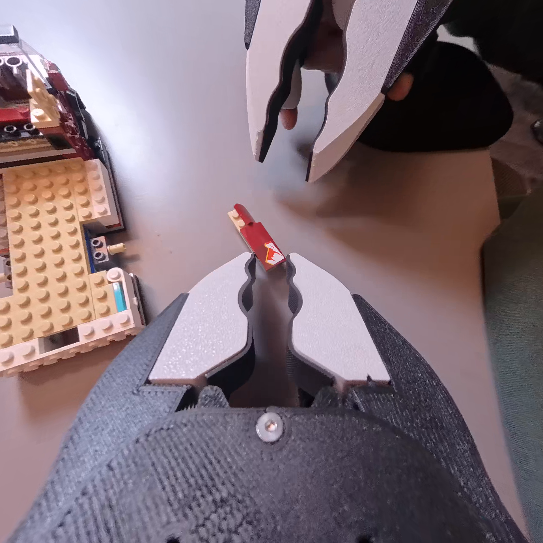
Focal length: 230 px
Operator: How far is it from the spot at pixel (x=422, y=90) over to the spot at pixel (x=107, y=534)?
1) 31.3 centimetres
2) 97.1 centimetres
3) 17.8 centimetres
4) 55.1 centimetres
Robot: 1)
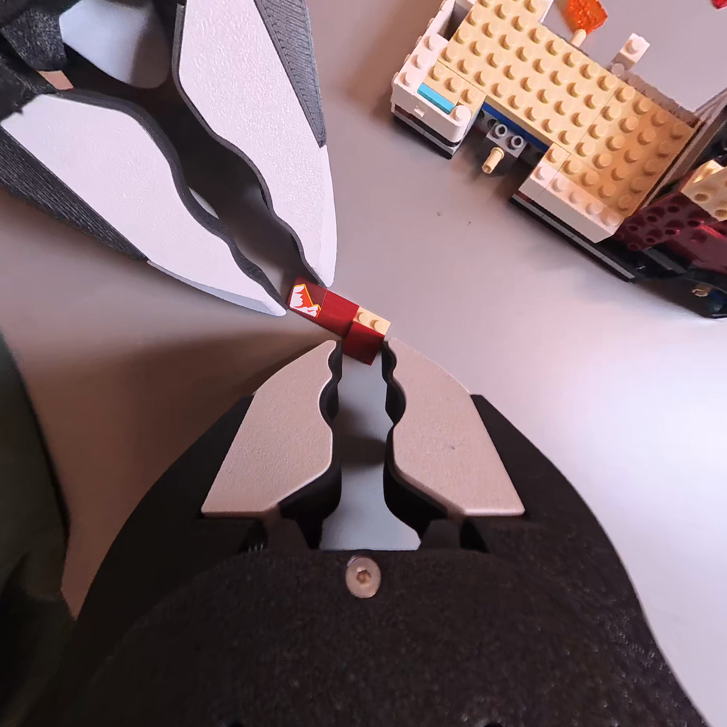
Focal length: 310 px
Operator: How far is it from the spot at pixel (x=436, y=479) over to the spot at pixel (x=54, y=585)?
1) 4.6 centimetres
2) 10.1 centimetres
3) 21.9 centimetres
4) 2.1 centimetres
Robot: 3)
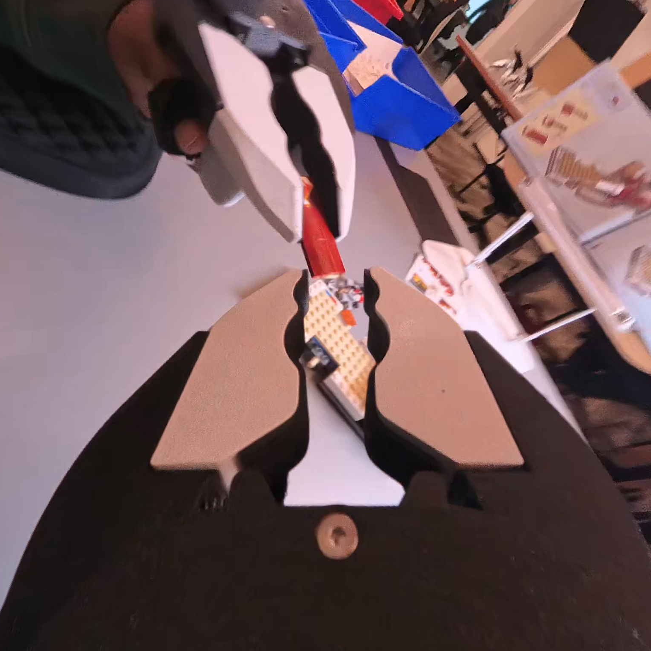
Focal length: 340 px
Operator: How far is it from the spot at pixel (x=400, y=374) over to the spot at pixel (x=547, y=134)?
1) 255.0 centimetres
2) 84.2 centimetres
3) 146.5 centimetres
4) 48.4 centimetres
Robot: 4)
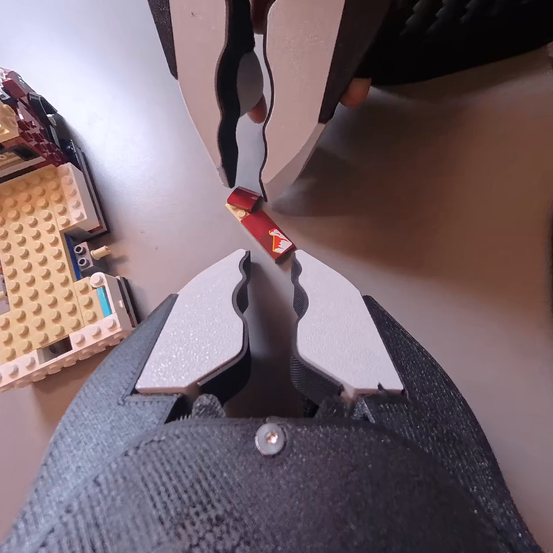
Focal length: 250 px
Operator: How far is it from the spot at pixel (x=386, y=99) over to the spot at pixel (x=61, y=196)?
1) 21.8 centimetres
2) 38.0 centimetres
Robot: 1)
